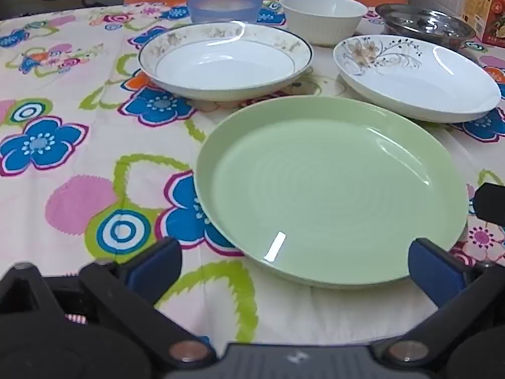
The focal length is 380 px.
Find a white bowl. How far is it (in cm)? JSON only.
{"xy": [322, 16], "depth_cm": 41.7}
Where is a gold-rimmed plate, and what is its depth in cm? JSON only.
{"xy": [225, 61], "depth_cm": 40.1}
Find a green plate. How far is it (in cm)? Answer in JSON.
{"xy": [330, 189], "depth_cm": 25.3}
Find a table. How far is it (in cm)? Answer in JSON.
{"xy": [38, 219], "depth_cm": 19.7}
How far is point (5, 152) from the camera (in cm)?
24.1
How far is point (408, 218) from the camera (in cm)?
23.7
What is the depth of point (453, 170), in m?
0.253
